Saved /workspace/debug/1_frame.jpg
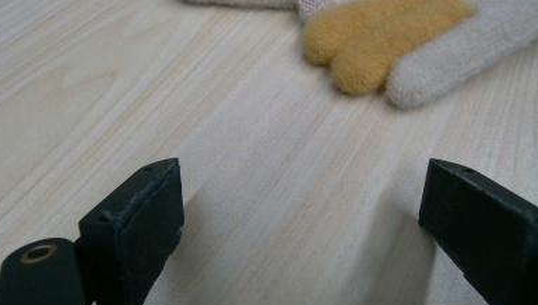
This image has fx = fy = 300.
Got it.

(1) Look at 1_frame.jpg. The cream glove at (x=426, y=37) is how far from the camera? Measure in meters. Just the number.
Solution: 0.122
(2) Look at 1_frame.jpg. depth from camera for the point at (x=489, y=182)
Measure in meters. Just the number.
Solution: 0.072
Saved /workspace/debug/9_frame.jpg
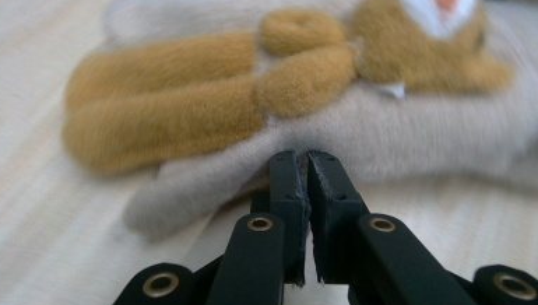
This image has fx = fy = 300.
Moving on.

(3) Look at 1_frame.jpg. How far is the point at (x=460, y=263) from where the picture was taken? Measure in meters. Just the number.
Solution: 0.076
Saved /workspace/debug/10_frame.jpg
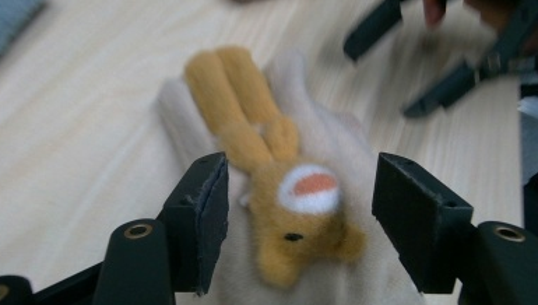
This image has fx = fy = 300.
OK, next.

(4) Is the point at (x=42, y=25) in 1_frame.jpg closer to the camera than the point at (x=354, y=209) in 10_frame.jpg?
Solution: No
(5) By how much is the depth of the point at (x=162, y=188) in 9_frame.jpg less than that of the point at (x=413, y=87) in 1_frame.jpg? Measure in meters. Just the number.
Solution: 0.024
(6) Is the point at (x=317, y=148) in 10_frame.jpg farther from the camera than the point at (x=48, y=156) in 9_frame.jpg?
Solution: Yes
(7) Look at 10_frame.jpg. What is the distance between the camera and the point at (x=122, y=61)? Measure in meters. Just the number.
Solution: 0.190
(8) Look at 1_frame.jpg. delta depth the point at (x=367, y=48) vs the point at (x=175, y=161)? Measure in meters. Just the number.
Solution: 0.037
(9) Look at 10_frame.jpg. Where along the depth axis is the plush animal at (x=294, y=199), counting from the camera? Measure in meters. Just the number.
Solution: 0.132
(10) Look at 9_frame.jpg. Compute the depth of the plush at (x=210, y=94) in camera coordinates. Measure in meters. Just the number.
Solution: 0.098
